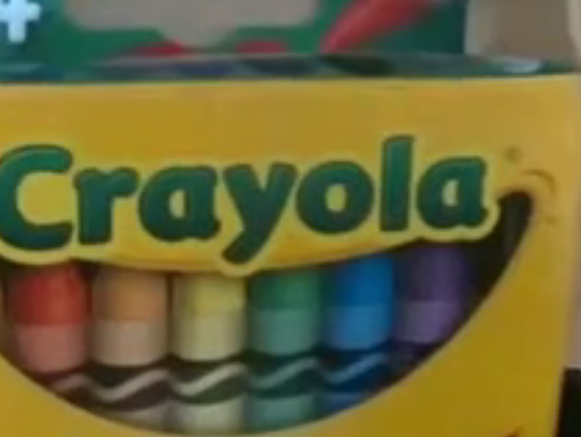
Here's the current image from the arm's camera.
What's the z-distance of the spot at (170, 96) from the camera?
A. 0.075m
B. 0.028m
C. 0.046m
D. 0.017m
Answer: A. 0.075m
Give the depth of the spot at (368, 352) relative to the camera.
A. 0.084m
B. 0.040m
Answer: A. 0.084m
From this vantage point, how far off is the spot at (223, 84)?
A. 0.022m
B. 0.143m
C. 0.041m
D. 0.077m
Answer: D. 0.077m
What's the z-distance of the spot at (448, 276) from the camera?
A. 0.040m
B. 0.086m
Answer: B. 0.086m
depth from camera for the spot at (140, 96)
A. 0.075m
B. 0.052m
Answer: A. 0.075m
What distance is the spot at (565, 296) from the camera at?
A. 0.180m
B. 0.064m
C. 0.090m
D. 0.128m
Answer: C. 0.090m
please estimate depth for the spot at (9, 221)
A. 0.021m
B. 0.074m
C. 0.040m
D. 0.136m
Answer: B. 0.074m
